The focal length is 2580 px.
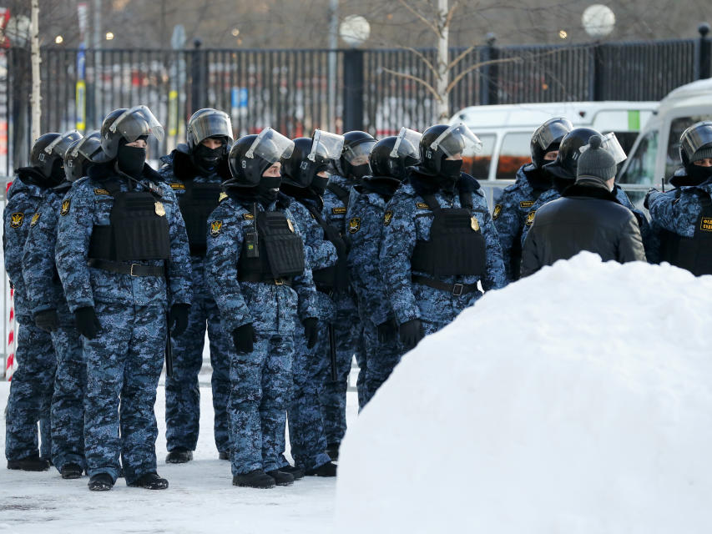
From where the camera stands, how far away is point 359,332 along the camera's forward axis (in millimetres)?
16828

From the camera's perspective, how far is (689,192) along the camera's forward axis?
1473 centimetres

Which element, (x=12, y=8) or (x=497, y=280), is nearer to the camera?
(x=497, y=280)

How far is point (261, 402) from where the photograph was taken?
1458 centimetres

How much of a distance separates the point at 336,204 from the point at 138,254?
9.94ft

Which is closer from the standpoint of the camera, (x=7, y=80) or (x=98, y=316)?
(x=98, y=316)

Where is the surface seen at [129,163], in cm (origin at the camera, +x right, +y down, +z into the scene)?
(-126, -58, 1435)

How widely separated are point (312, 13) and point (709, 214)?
3707 cm

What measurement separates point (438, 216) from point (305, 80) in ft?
84.3

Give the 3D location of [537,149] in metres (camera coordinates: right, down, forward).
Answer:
(1.17, -0.76, 16.59)

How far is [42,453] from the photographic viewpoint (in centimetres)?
1594

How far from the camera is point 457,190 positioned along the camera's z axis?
15.7 meters

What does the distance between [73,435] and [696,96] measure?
1520 cm

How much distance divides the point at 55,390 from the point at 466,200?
2744 mm

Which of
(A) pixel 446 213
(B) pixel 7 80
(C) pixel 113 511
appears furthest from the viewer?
(B) pixel 7 80

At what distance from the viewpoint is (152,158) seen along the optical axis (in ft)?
174

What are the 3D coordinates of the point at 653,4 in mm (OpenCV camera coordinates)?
(5827, -5148, 50462)

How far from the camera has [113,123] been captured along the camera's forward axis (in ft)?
47.2

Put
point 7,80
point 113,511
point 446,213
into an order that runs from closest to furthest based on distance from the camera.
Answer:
point 113,511
point 446,213
point 7,80

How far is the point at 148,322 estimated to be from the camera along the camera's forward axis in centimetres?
1421

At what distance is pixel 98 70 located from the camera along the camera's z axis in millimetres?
45062

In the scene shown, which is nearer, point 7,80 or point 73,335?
point 73,335

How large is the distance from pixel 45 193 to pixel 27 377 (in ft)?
3.76
